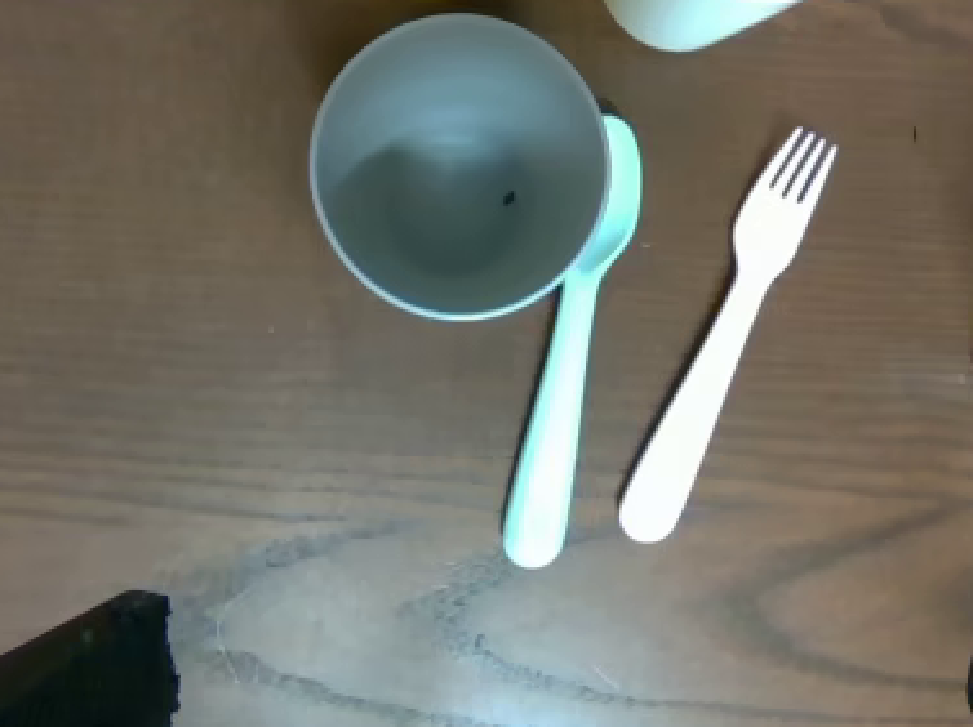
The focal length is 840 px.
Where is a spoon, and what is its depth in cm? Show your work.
Position in the image: (540, 493)
Opposite edges: (526, 565), (627, 125)
Apparent size = √((627 - 526)² + (565 - 125)²) = 451 px
True size ≈ 16.0 cm
Depth = focal length · true size / apparent size = 840 · 16.0 / 451 = 29.8 cm
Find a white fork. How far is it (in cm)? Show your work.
Position in the image: (775, 212)
Opposite edges: (641, 539), (810, 132)
Apparent size = √((810 - 641)² + (539 - 132)²) = 441 px
True size ≈ 16.4 cm
Depth = focal length · true size / apparent size = 840 · 16.4 / 441 = 31.2 cm
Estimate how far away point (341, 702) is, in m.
0.29
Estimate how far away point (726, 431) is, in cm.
31.5
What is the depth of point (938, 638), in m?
0.33
